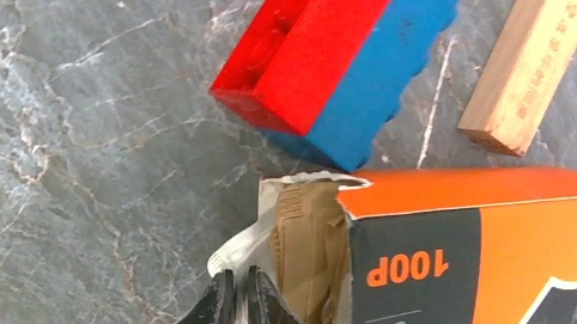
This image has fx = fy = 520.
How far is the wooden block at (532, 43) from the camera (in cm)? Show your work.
Real span ≈ 2.7 cm
Endpoints: (502, 29), (568, 60)
Span in the image = √((568 − 502)² + (60 − 29)²) = 73 px
Distance from the camera = focal length × real span / span in the image = 520 × 2.7 / 73 = 19.2 cm
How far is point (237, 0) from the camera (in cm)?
15.0
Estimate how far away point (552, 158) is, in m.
0.22
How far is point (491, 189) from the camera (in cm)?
16.4
